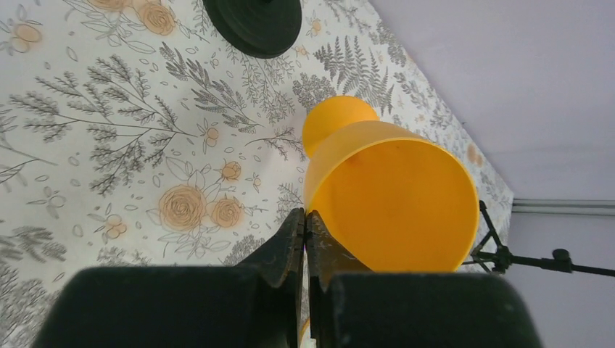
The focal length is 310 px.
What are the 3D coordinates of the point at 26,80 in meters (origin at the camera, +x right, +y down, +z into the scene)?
(-0.187, -0.064, 0.205)

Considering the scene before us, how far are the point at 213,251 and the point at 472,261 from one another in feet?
1.66

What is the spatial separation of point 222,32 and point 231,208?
0.545ft

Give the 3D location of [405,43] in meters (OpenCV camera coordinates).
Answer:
(0.153, -0.211, 0.491)

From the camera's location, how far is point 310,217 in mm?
131

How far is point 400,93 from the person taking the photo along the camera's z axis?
482 mm

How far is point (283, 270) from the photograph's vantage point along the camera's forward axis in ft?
0.25

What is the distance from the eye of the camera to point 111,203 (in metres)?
0.23

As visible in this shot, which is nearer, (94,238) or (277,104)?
(94,238)

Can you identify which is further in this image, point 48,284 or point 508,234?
point 508,234

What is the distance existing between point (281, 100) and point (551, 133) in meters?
0.52

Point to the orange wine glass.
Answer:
(391, 204)

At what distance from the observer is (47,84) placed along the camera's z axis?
211 millimetres

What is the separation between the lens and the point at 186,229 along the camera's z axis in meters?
0.27

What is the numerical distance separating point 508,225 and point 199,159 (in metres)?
0.77

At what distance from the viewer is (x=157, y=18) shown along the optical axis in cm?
25.9

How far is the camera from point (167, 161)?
0.26 m
